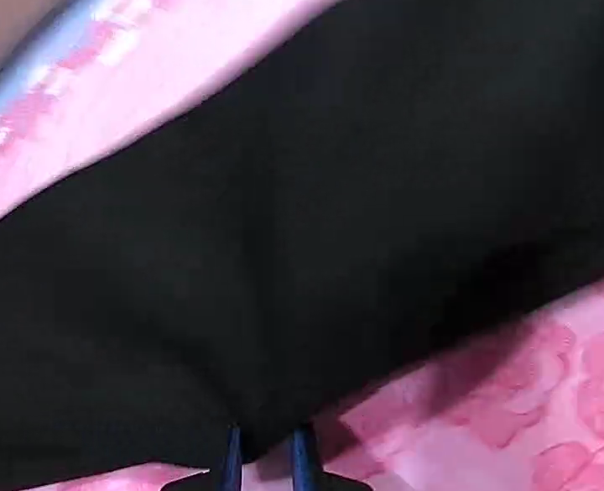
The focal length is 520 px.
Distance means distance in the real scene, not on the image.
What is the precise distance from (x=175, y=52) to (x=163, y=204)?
0.481 feet

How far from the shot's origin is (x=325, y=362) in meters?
0.127

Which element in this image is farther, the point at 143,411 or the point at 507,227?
the point at 143,411

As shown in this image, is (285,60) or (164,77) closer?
(285,60)

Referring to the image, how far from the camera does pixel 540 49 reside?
0.453 feet

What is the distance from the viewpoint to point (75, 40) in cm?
43.3

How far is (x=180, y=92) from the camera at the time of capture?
0.256 metres

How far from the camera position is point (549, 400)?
0.097 meters

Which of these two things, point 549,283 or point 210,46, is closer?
point 549,283

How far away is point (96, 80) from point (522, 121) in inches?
12.21

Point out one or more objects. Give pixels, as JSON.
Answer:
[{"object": "pants", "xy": [353, 229]}]

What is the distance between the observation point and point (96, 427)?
5.88 inches

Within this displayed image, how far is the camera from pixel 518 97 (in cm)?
13.2

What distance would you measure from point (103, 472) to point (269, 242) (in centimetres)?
9.0

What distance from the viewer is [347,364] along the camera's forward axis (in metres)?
0.125

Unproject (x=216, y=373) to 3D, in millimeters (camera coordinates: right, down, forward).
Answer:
(-24, 35, 140)

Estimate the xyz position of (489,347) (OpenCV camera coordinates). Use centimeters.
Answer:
(4.3, 2.2, 11.1)

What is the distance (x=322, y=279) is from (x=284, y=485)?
0.177 feet
